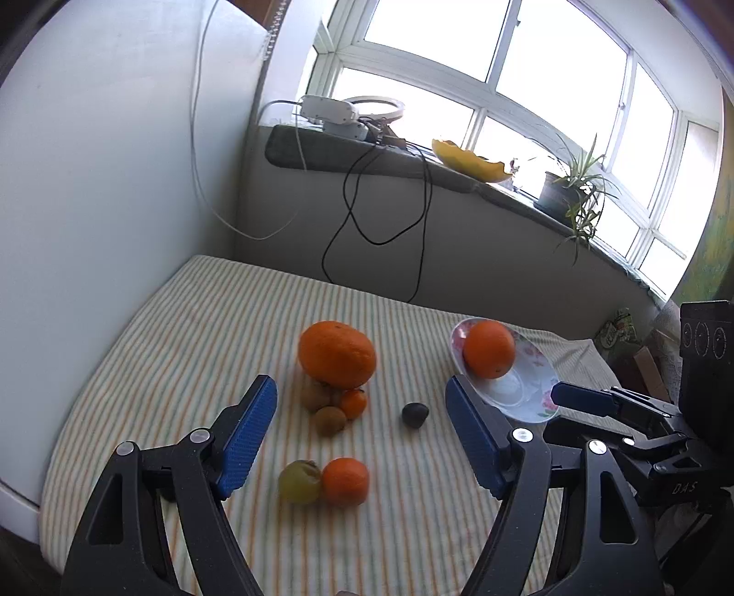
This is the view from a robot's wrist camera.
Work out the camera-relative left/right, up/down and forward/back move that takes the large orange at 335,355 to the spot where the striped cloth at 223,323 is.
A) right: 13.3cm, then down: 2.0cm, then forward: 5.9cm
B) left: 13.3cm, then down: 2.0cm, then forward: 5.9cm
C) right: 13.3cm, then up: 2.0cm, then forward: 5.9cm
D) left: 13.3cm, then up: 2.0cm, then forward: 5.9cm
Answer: D) left: 13.3cm, then up: 2.0cm, then forward: 5.9cm
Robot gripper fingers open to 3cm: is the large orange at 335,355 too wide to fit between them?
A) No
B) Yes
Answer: B) Yes
